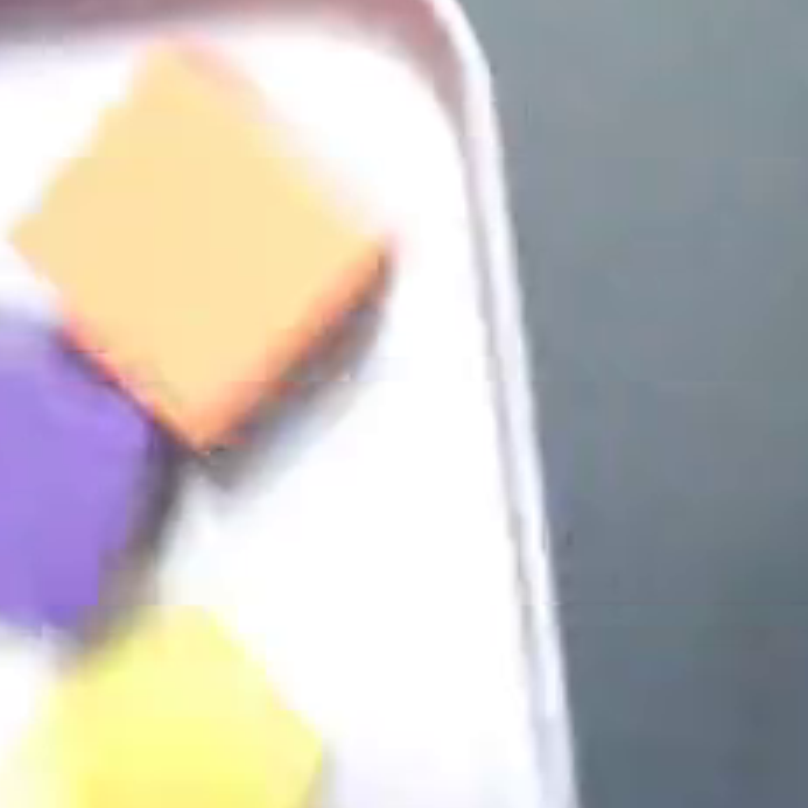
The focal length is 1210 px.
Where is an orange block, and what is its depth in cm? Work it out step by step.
Position in the image: (197, 250)
Edge pixels: (89, 144), (307, 352)
Apparent size = sqrt((307 - 89)**2 + (352 - 144)**2) = 301 px
True size ~ 2.8 cm
Depth = focal length * true size / apparent size = 1210 * 2.8 / 301 = 11.3 cm
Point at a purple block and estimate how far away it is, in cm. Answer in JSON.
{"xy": [5, 466], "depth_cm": 12.1}
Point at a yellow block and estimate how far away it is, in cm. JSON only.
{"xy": [166, 757], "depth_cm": 13.8}
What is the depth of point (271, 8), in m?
0.127
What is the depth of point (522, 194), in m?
0.128
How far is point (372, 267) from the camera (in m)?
0.121
